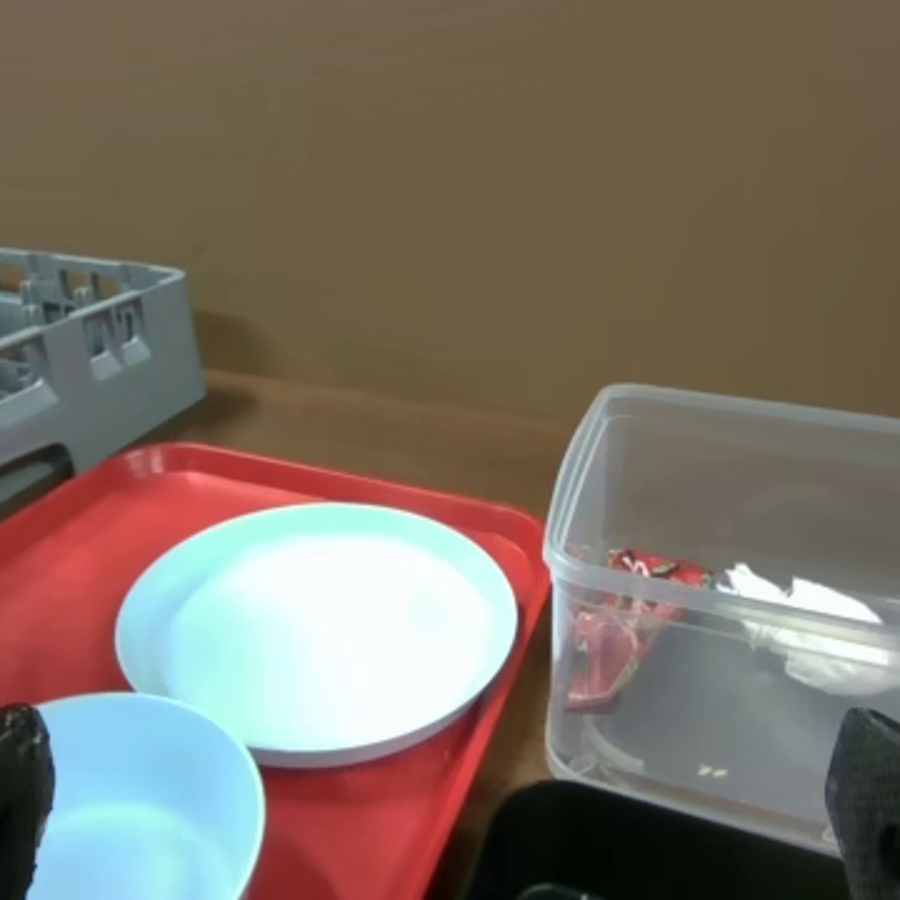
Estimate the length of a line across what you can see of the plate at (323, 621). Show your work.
True size ≈ 18.1 cm
Opposite edges: (116, 635), (513, 635)
Size in the image = 513 − 116 = 397 px
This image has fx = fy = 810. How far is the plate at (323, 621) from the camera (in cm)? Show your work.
Depth = focal length × true size / size in the image = 810 × 18.1 / 397 = 36.9 cm
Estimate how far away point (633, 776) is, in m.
0.309
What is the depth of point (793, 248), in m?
0.533
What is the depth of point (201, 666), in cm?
36.6
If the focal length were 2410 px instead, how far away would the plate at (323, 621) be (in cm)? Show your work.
Depth = focal length × true size / size in the image = 2410 × 18.1 / 397 = 109.9 cm
